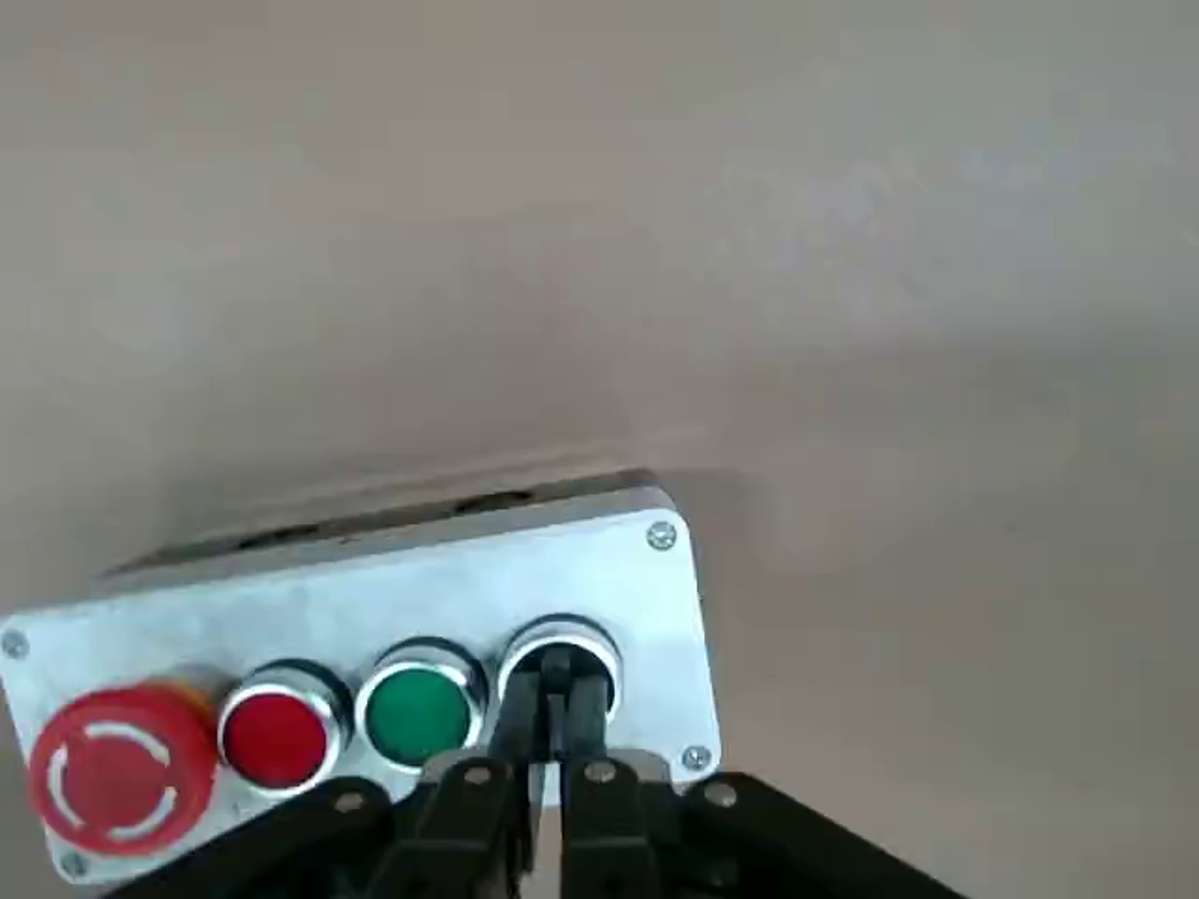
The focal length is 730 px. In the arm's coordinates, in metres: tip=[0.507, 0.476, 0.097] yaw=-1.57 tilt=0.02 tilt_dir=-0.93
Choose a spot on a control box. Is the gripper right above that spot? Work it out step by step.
Control box: pixel (375, 598)
Going straight down, the gripper lands at: (572, 592)
Error right in the picture ≈ -0.043 m
Error up in the picture ≈ 0.019 m
Picture right, in the arm's axes = (cos(yaw), sin(yaw)) = (cos(-1.57), sin(-1.57)) = (0.001, -1.000)
Picture up, in the arm's axes = (-sin(yaw), cos(yaw)) = (1.000, 0.001)
Move = error right × picture right + error up × picture up = -0.043 × (0.001, -1.000) + 0.019 × (1.000, 0.001) = (0.019, 0.043) m
Target = tip + move = (0.507, 0.476) + (0.019, 0.043) = (0.526, 0.519) m
Distance to move = √(0.019² + 0.043²) = 0.047 m
Lined up (within 0.02 m)? 0.047 ≥ 0.02, so no
